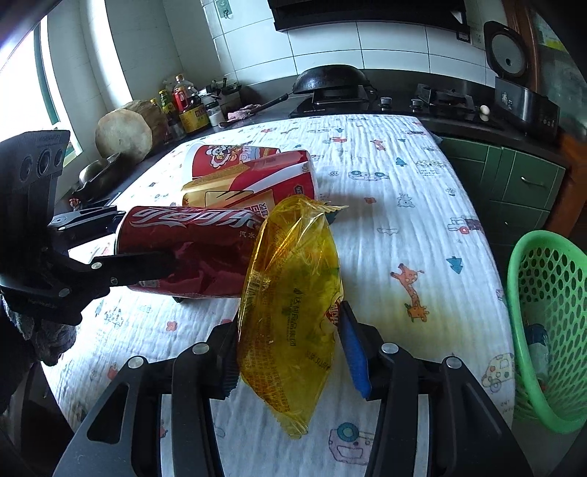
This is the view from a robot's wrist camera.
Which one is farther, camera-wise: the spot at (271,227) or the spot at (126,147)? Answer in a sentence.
When the spot at (271,227) and the spot at (126,147) are compared by camera distance, the farther is the spot at (126,147).
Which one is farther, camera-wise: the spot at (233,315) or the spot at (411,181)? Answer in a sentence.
When the spot at (233,315) and the spot at (411,181) are compared by camera distance, the farther is the spot at (411,181).
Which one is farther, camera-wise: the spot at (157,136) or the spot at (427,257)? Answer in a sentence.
When the spot at (157,136) and the spot at (427,257) are compared by camera distance, the farther is the spot at (157,136).
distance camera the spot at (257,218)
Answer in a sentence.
The range from the camera to the spot at (257,218) is 14.9 centimetres.
